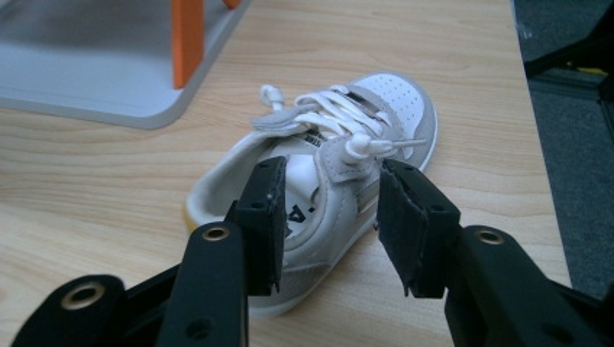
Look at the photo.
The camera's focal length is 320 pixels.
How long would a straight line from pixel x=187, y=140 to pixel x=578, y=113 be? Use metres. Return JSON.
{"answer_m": 1.386}
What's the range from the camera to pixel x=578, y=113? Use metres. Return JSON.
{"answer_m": 1.103}
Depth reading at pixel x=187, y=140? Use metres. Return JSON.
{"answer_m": 0.214}
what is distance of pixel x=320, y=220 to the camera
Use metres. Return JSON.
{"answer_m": 0.121}
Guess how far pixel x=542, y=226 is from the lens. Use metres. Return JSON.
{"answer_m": 0.172}
